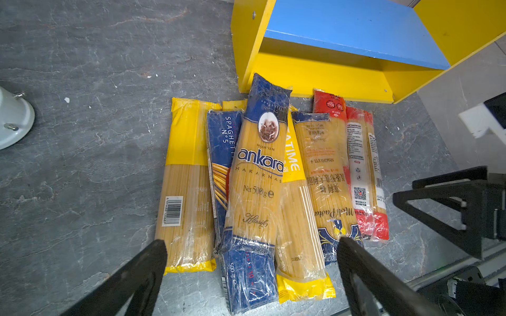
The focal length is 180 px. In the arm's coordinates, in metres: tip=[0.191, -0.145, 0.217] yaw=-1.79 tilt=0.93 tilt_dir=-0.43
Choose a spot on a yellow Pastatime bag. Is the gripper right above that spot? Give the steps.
Yellow Pastatime bag: pixel (185, 226)
Going straight down, the gripper lands at: (220, 244)
Error right in the picture ≈ -0.045 m
Error up in the picture ≈ 0.021 m
Picture right, in the arm's axes = (cos(yaw), sin(yaw)) = (cos(-1.79), sin(-1.79)) = (-0.217, -0.976)
Picture up, in the arm's axes = (-sin(yaw), cos(yaw)) = (0.976, -0.217)
Move = error right · picture right + error up · picture up = -0.045 · (-0.217, -0.976) + 0.021 · (0.976, -0.217) = (0.030, 0.039) m
Goal = tip + move = (0.191, -0.145) + (0.030, 0.039) = (0.221, -0.106) m
Length of the move = √(0.030² + 0.039²) = 0.049 m
Lined up (within 0.02 m)? 0.049 ≥ 0.02, so no
